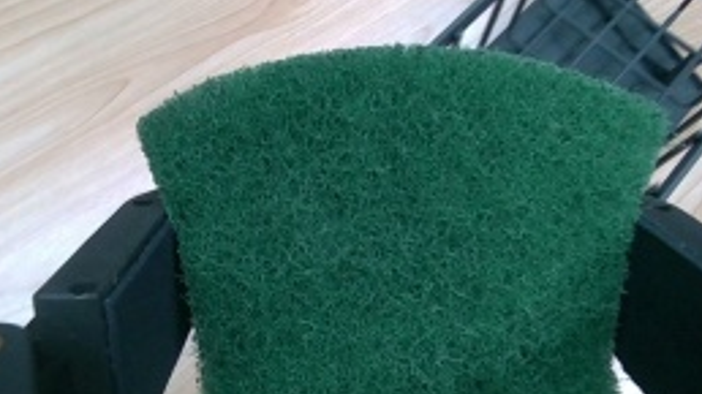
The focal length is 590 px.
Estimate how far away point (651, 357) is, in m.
0.08
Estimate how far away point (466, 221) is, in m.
0.07
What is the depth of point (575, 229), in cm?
7.1
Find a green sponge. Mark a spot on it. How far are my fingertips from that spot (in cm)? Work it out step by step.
Where the fingertips would meet: pixel (385, 229), depth ≈ 11.4 cm
Green sponge: pixel (401, 183), depth ≈ 7.1 cm
Ahead = object depth − fingertip depth = 7.1 − 11.4 = -4.3 cm
Right of the fingertips ≈ -0.2 cm
Down from the fingertips ≈ -0.8 cm
Distance = √(ahead² + right² + down²) = √((-4.3)² + (-0.2)² + (-0.8)²) = 4.4 cm
